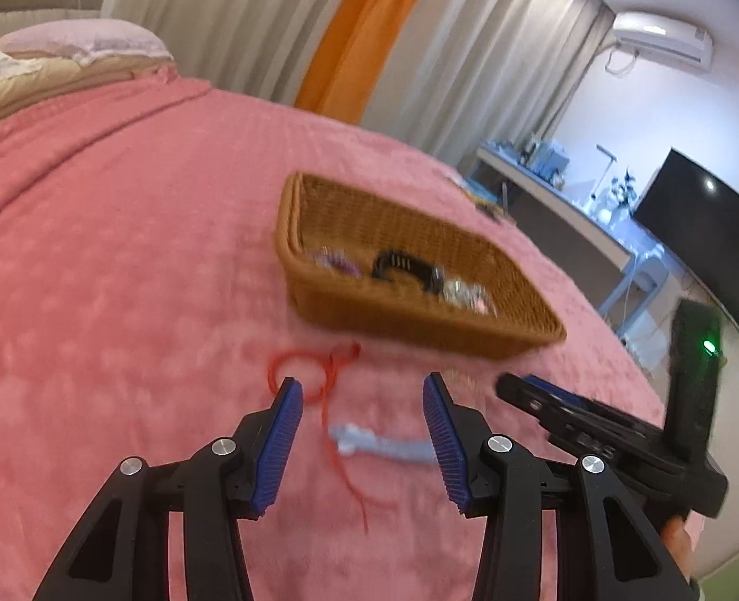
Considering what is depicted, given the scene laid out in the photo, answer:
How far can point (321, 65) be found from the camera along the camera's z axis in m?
1.512

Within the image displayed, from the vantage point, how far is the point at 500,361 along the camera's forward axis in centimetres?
30.8

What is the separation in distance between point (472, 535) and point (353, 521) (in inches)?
3.03

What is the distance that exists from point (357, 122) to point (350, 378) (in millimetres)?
1972

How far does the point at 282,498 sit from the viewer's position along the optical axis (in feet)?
0.438

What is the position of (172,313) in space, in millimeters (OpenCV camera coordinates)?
(-132, 9, 189)

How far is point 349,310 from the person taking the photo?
0.722 ft

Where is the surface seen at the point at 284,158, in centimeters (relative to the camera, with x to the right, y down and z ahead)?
(-15.3, -25.8, 53.5)

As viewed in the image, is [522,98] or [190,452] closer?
[190,452]

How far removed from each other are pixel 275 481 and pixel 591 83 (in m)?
2.864

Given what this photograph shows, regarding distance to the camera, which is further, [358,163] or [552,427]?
[358,163]

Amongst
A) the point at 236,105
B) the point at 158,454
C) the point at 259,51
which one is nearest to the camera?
the point at 158,454

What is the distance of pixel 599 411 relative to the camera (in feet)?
0.605

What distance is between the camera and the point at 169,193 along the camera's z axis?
0.298 m

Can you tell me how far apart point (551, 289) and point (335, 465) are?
610mm

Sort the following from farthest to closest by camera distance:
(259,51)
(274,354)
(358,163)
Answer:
(259,51) → (358,163) → (274,354)

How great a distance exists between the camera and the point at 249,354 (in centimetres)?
19.4

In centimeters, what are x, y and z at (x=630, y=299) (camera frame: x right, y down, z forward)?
(141.4, -0.7, 134.2)

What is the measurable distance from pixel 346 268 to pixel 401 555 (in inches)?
8.68

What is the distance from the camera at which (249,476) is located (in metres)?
0.061

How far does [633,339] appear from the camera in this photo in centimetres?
134.3

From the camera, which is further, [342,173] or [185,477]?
[342,173]

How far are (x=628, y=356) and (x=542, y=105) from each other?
2.211 meters
